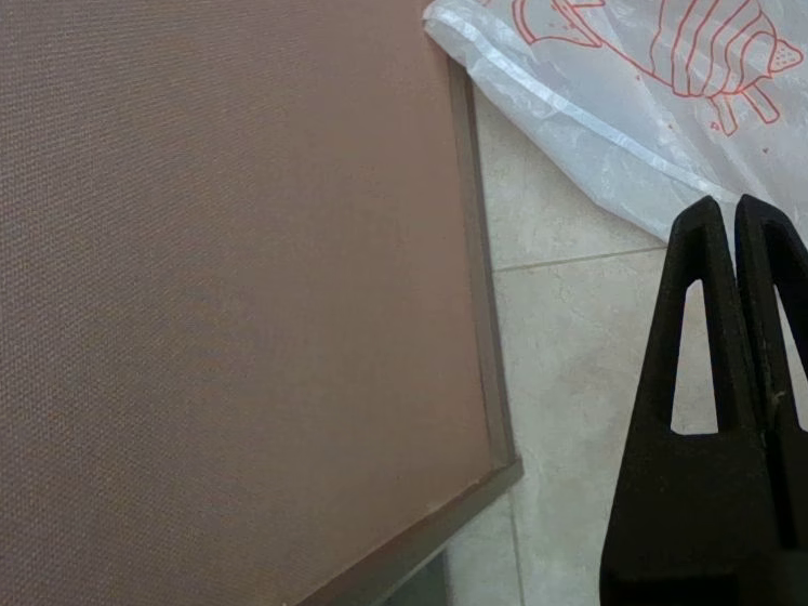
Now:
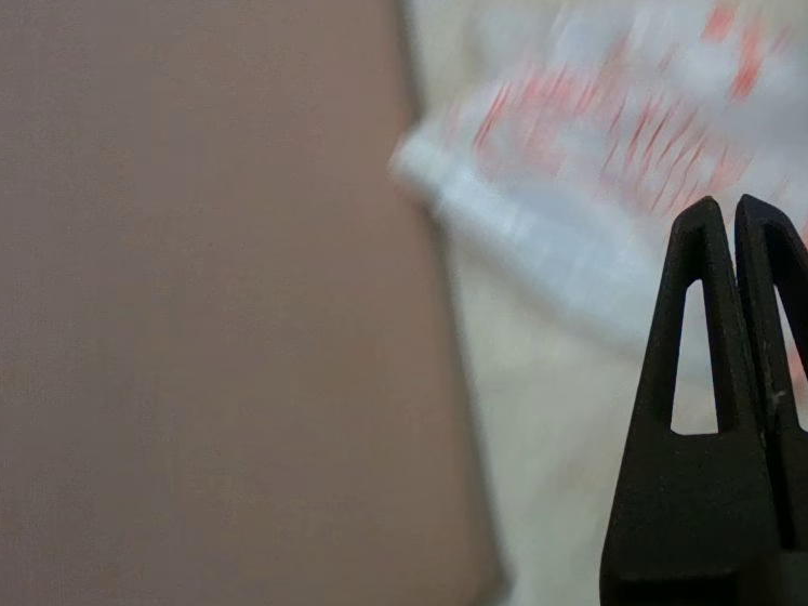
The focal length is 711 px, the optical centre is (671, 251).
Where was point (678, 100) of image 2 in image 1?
out of view
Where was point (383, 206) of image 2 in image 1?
[412, 62]
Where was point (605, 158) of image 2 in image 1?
[651, 36]
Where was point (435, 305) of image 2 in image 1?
[461, 178]
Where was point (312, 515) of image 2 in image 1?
[316, 362]
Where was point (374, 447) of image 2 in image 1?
[388, 307]
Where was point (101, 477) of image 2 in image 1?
[82, 281]
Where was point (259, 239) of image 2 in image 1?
[272, 64]
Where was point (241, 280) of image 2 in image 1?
[250, 104]
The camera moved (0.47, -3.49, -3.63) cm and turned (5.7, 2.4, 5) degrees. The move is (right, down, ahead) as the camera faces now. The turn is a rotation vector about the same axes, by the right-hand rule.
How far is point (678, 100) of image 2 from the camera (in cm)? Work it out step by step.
In image 1: out of view, so can't triangulate
Depth ~ 63.4 cm
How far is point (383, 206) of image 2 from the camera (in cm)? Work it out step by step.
In image 1: (412, 62)
Lens distortion: small
Without the rotation = (412, 62) rotated by (-5.7, -2.4, -5) degrees = (371, 158)
Parallax in y = 158 - 206 = -48 px
Pixels from centre = 158 - 251 = -93 px
Depth = (focal length * move down - pixels from centre * move ahead) / parallax = (711 * (-3.49) - (-93) * (-3.63)) / (-48) = (-2481.39 - 337.59) / (-48) = -2818.98 / (-48) = 58.7 cm
